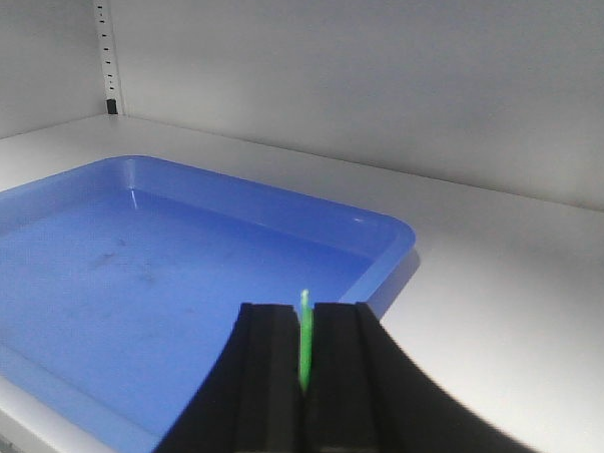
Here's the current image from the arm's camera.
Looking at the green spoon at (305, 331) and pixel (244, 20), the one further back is pixel (244, 20).
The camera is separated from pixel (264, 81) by 62.7cm.
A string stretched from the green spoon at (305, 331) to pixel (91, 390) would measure 20.2cm.
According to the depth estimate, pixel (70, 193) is 45.5cm from the camera.
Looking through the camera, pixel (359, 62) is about 55.0cm away.
